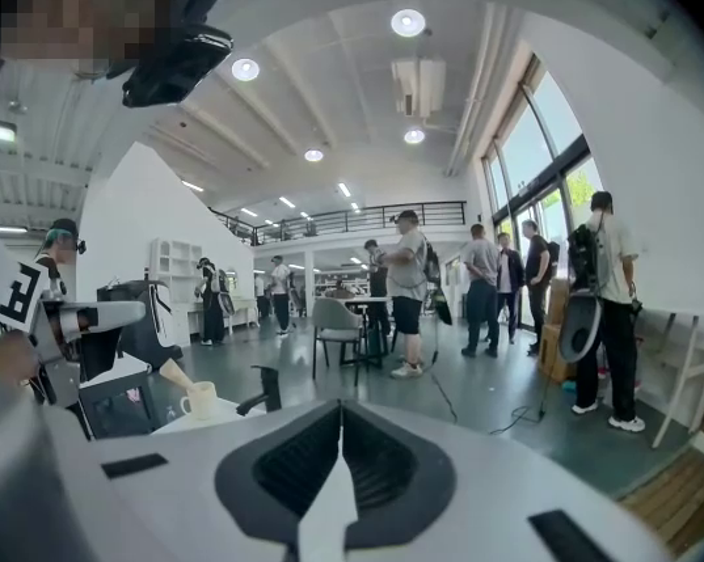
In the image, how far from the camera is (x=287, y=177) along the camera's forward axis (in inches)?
290.33

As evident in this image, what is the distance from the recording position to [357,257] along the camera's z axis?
25.254 feet

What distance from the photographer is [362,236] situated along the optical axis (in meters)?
6.62

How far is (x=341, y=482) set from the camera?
273 millimetres

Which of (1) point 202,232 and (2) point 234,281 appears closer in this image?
(1) point 202,232

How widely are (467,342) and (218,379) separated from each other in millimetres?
3572

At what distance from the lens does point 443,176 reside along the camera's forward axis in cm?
635.6

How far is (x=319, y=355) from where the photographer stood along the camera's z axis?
2569mm

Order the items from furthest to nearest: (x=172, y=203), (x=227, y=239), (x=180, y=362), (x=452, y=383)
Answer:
(x=227, y=239)
(x=172, y=203)
(x=180, y=362)
(x=452, y=383)

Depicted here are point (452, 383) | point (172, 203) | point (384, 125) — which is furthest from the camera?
point (384, 125)

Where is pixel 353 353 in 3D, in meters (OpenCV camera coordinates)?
(0.022, 0.987, 2.571)

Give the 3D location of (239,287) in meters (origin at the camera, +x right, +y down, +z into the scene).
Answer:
(-2.883, 0.128, 4.594)

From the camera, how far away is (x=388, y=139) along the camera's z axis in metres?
6.20

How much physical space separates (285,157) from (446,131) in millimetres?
5976

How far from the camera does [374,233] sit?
653.5cm

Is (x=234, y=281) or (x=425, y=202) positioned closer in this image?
(x=234, y=281)

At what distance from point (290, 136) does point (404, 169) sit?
13.991 feet

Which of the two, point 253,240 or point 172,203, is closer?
point 172,203

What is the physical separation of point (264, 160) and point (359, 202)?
4205mm

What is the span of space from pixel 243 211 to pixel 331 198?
14.139 ft

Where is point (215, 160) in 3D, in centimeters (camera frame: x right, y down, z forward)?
(-494.0, -458.7, 583.3)

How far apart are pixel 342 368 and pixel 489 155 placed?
6.70m

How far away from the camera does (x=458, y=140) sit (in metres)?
4.74
